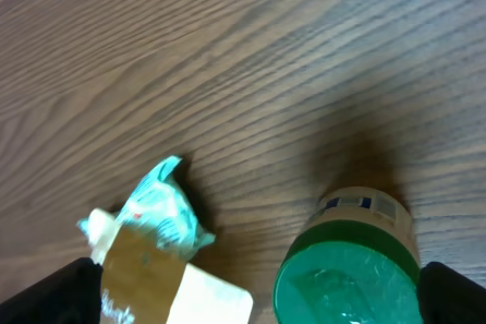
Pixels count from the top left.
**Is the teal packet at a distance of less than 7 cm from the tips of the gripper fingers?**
no

